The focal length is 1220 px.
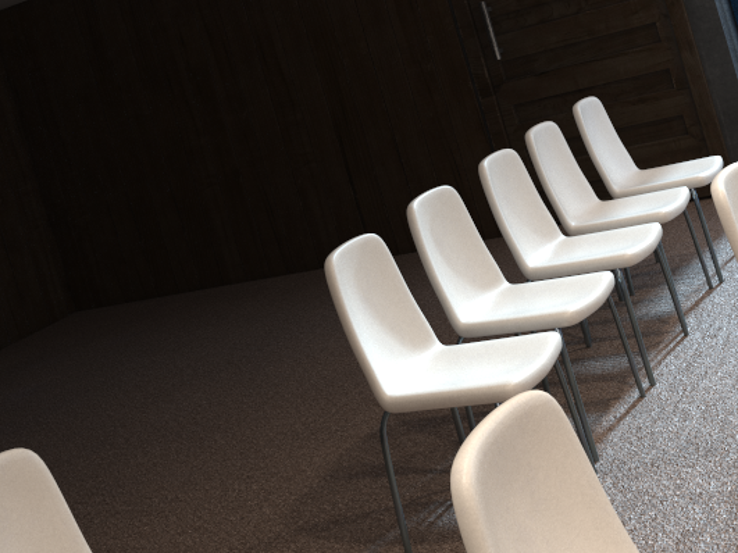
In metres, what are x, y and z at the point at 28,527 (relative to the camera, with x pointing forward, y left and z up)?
(2.61, 0.70, -0.50)

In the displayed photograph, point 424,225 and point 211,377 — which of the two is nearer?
point 424,225

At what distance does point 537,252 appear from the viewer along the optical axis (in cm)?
488

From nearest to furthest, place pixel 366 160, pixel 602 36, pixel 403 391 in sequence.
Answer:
pixel 403 391, pixel 602 36, pixel 366 160

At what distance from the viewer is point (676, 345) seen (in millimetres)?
4913

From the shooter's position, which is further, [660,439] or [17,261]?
[17,261]

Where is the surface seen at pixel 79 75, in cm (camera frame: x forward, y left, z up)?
(911, 220, 150)

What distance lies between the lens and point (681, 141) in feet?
23.5

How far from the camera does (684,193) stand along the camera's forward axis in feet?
17.2

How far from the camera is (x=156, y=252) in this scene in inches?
365

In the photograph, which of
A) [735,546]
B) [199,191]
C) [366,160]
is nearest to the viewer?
[735,546]

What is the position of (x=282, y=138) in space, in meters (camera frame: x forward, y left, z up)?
(8.43, 0.60, 0.95)

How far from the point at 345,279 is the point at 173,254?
5607 millimetres

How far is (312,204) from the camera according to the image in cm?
848

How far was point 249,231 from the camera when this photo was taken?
8805 mm

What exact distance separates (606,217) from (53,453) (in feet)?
9.25

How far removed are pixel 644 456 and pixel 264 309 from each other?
4.14 metres

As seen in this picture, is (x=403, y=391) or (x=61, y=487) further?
(x=61, y=487)

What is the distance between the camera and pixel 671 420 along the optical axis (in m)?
4.21

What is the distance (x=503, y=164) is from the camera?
4911 millimetres

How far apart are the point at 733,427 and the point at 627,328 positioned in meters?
1.31

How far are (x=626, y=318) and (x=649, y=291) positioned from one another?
1.22 feet

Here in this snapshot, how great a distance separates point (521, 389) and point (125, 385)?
12.6ft
